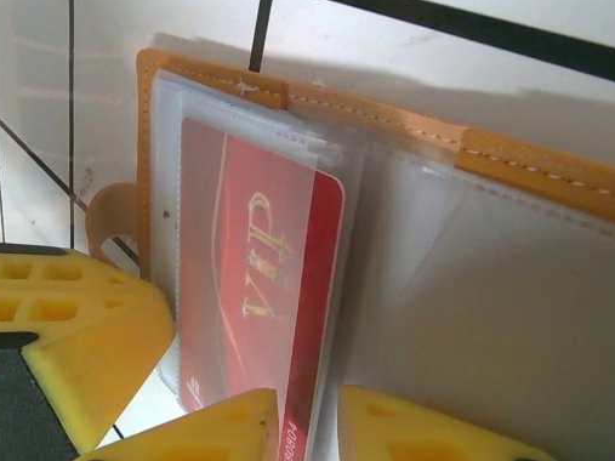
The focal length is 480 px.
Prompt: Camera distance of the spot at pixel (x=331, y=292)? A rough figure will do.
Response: 3 in

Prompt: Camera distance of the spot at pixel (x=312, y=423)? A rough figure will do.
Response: 4 in

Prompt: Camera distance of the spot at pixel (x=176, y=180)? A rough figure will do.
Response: 5 in

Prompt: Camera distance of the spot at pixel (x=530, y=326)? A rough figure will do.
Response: 3 in

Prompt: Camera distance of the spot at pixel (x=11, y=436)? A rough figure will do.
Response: 4 in

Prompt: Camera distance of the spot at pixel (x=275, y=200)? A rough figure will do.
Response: 4 in

